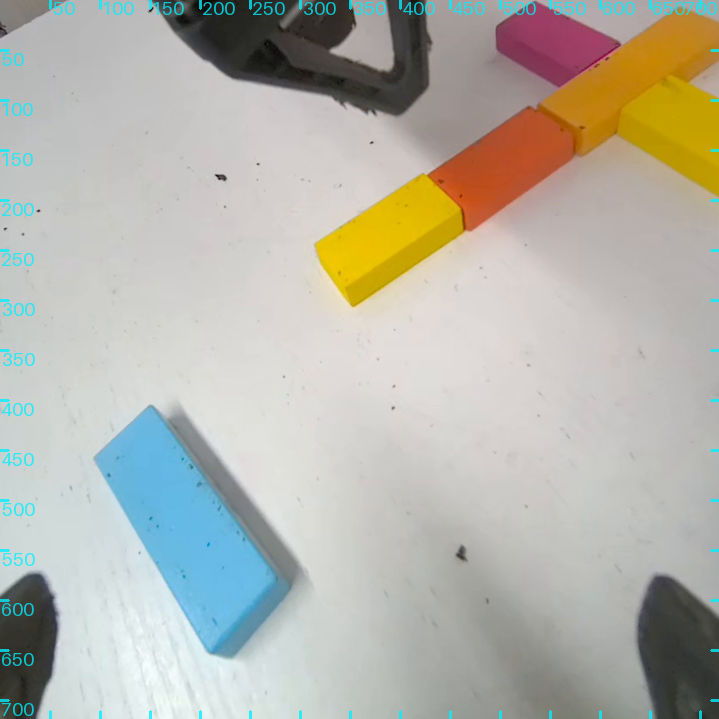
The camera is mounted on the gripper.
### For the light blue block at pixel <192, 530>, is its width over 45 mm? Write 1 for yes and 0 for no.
0

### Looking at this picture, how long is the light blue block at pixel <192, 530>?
86 mm

